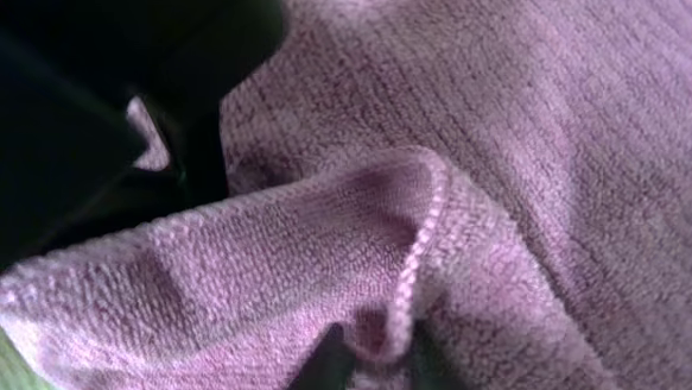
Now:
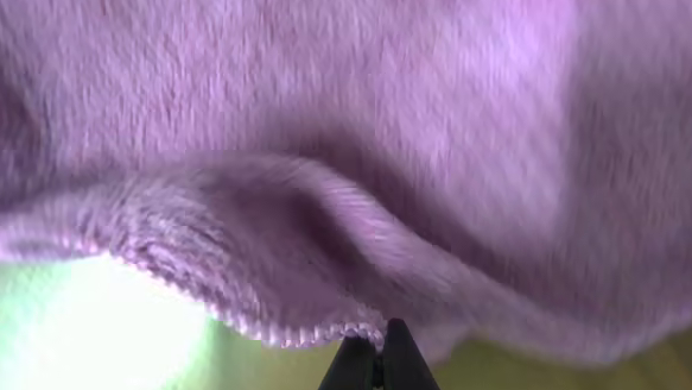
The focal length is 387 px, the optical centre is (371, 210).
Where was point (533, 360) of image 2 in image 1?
out of view
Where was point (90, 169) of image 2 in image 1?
out of view
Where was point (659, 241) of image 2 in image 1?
out of view
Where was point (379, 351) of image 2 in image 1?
on the gripper
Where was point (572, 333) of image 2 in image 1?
out of view
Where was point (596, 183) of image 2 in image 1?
out of view
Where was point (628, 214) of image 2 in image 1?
out of view
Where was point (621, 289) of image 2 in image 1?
out of view
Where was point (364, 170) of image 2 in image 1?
out of view
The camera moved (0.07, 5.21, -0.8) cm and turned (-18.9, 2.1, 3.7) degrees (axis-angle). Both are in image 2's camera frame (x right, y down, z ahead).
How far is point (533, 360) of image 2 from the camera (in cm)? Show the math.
Match in image 1: out of view, so can't triangulate
Depth ≈ 12.2 cm
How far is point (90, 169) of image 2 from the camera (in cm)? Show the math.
Match in image 1: out of view, so can't triangulate
Depth ≈ 12.6 cm
